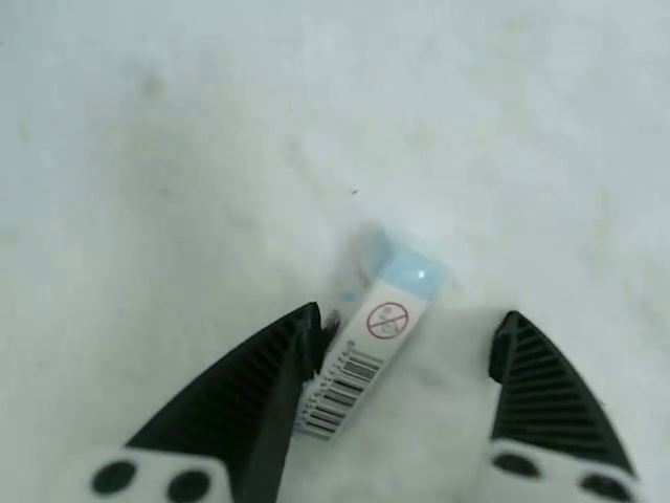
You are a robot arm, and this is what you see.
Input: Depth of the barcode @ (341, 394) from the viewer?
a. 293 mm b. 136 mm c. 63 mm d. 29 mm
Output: b
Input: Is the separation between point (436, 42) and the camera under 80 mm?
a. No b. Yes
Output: a
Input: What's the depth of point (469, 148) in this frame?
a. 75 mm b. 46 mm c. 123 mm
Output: c
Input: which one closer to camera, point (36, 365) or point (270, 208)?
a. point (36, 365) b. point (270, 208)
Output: b
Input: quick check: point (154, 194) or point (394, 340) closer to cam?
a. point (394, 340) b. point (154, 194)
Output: a
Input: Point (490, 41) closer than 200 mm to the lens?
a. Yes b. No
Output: a
